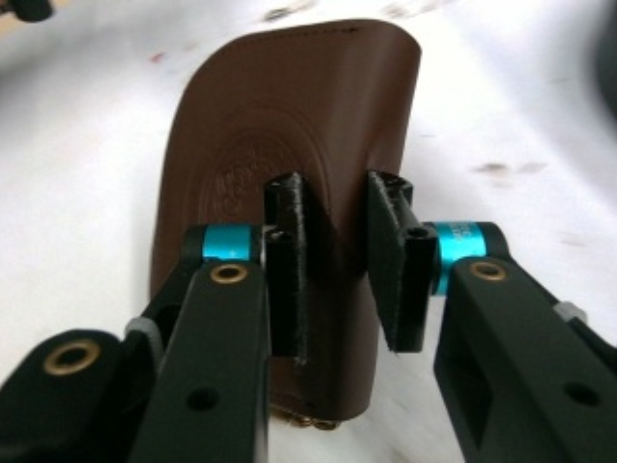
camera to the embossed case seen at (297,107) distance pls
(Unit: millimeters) 116 mm.
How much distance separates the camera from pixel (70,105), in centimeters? 25.7 cm.
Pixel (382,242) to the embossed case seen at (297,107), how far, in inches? 1.8 in.
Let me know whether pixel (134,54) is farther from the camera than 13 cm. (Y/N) Y.
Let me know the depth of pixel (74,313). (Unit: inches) 6.9 in.
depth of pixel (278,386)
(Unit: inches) 4.4 in.
